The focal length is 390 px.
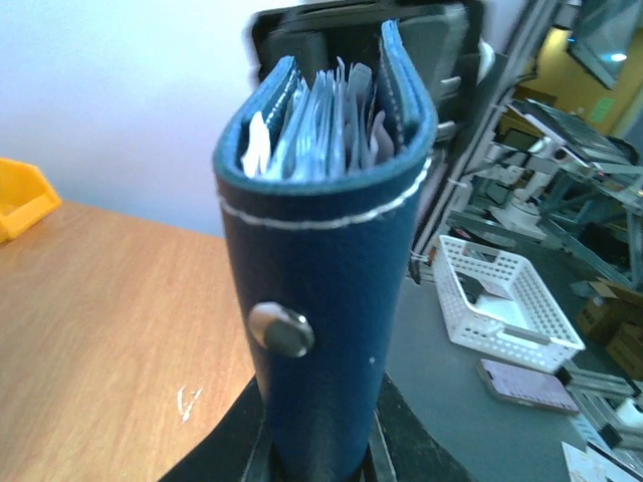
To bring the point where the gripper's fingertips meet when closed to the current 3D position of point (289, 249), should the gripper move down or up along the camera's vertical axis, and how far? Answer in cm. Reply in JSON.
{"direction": "up", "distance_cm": 3.3}

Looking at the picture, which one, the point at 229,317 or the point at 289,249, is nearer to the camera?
the point at 289,249

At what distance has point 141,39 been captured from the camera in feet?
2.026

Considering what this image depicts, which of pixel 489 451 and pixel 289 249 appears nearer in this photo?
pixel 289 249

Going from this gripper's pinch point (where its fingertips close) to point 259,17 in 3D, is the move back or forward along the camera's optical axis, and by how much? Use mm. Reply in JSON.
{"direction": "forward", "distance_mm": 75}

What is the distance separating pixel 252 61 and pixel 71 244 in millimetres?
404

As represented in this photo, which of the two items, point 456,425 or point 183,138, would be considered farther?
point 183,138

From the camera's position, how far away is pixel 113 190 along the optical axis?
2.388 ft

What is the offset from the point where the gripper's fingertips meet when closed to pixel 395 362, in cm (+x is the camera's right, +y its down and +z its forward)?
(11.8, 15.7, 50.8)

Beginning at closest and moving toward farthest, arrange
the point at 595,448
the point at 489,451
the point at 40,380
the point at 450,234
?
the point at 40,380, the point at 489,451, the point at 595,448, the point at 450,234

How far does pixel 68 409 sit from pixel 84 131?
483mm

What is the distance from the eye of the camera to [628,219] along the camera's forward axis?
3401 mm

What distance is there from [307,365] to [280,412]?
0.46 inches

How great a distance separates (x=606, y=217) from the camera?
3.550 m

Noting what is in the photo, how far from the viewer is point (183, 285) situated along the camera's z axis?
600 mm

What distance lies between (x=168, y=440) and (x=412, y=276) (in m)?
0.590

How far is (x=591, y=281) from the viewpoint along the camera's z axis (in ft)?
9.856

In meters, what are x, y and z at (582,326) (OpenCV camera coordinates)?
(1.835, 0.617, 2.708)

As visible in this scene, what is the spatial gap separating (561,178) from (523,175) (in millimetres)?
2934

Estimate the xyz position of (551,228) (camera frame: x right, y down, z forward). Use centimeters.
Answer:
(222.4, -9.2, 373.0)

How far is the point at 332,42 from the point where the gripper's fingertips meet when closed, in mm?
128

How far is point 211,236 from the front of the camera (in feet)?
2.440

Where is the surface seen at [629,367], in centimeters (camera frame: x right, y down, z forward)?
(193.7, 80.3, 242.7)

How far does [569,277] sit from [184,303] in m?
3.527

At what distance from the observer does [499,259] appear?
2.982ft

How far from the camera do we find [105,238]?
0.634 m

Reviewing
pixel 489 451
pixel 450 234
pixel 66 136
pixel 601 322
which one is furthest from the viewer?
pixel 601 322
